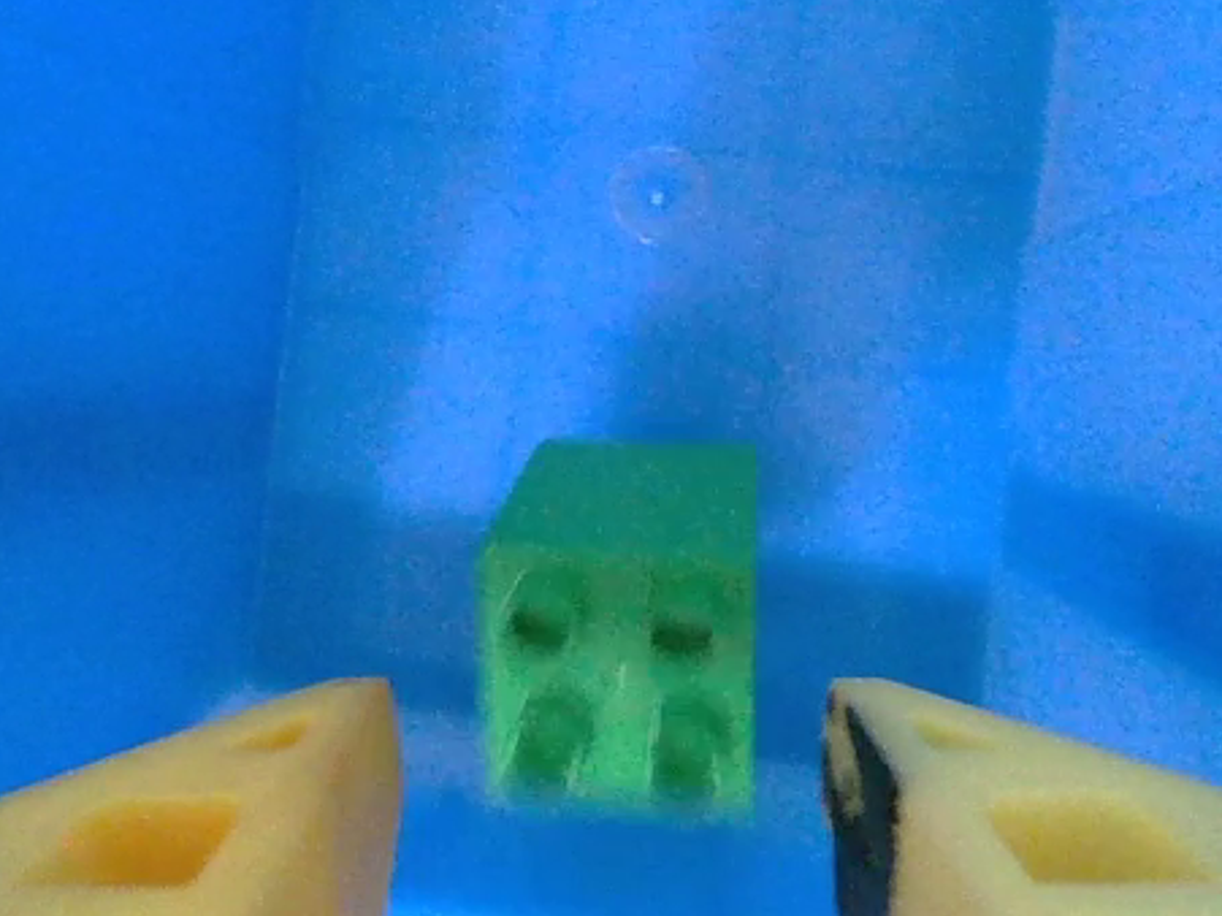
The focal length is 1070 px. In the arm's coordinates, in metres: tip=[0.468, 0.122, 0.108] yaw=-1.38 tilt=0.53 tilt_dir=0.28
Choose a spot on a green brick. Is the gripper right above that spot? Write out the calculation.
Green brick: at (619, 616)
Spot straight below the gripper: (616, 686)
Error right in the picture ~ 0.000 m
Error up in the picture ~ 0.007 m
Picture right, in the arm's axes = (cos(yaw), sin(yaw)) = (cos(-1.38), sin(-1.38)) = (0.190, -0.982)
Picture up, in the arm's axes = (-sin(yaw), cos(yaw)) = (0.982, 0.190)
Move = error right * picture right + error up * picture up = 0.000 * (0.190, -0.982) + 0.007 * (0.982, 0.190) = (0.007, 0.001) m
New position = tip + move = (0.468, 0.122) + (0.007, 0.001) = (0.475, 0.123) m
Length of the move = sqrt(0.007**2 + 0.001**2) = 0.007 m
Lined up (within 0.02 m)? 0.007 < 0.02, so yes
